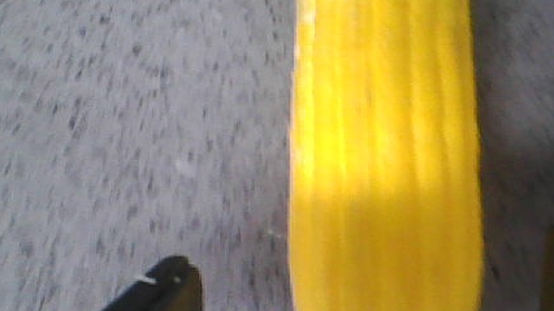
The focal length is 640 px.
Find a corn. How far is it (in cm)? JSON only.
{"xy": [386, 240], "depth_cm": 15.7}
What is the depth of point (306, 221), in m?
0.16
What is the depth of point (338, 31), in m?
0.17
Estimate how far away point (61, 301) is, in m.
0.20
